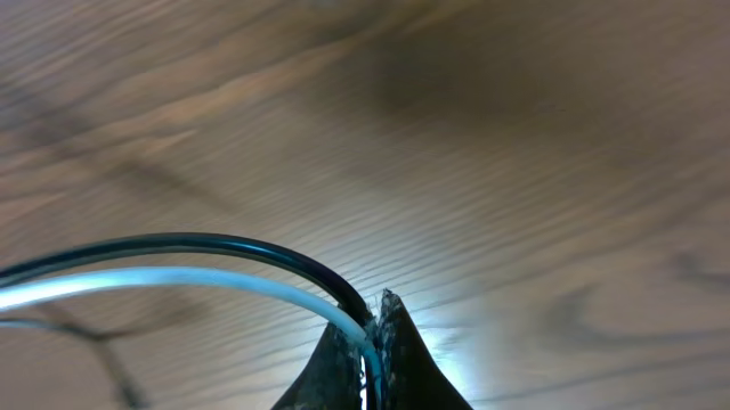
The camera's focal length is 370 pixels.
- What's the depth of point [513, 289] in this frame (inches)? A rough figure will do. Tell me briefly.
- The depth of point [513, 289] is 9 in.
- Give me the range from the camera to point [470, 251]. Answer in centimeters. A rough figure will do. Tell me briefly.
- Relative to the camera, point [470, 251] sits at a depth of 23 cm.
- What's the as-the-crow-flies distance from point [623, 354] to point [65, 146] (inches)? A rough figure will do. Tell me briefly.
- Point [623, 354] and point [65, 146] sit about 15 in from each other.
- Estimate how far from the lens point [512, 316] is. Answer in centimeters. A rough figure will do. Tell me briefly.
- The range from the camera to point [512, 316] is 22 cm.
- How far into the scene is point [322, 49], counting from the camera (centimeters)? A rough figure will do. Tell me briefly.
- In camera coordinates, point [322, 49] has a depth of 23 cm.
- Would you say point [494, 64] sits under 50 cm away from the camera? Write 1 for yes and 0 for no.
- 1
